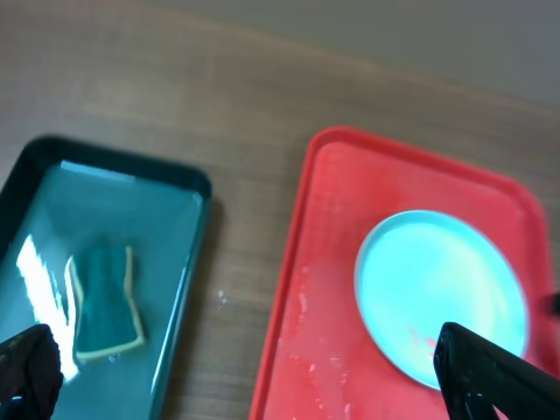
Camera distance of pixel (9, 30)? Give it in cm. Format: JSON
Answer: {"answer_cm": 43.9}
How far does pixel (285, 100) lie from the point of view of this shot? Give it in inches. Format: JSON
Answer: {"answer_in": 19.2}
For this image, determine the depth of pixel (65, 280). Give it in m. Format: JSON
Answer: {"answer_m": 0.334}
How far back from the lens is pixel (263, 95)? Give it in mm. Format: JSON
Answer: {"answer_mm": 483}
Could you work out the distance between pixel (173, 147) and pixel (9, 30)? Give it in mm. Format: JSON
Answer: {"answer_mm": 262}
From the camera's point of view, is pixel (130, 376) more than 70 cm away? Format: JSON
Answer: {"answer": false}
